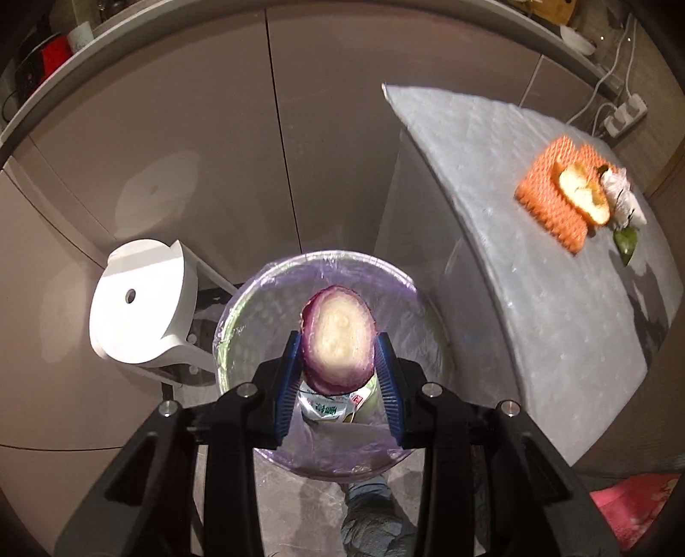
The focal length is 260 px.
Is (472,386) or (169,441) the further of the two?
(472,386)

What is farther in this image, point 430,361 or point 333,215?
point 333,215

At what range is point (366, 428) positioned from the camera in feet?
0.997

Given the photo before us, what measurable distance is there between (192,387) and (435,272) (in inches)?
33.49

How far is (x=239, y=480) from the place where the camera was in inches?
1.68

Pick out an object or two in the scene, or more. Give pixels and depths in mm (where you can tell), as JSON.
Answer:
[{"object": "purple onion slice", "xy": [338, 339], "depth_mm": 109}, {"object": "open trash bin", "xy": [266, 287], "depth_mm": 307}, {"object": "green-printed packet", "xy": [326, 407]}]

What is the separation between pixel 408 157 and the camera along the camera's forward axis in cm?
30.0

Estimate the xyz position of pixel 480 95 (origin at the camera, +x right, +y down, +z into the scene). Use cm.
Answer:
(24.7, -31.6, 32.3)

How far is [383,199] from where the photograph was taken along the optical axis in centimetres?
56.8

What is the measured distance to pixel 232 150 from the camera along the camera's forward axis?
37.0 cm

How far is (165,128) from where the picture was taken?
28.8 cm

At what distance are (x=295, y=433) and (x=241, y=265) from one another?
1.741 feet

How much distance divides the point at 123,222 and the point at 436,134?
23.49 inches

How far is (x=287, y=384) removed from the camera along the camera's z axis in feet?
0.265

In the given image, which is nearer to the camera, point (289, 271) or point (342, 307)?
point (342, 307)

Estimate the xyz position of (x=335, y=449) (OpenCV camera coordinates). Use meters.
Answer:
(-0.003, 0.206, 0.270)

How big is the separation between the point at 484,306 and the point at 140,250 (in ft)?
2.072

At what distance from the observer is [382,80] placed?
0.302 metres
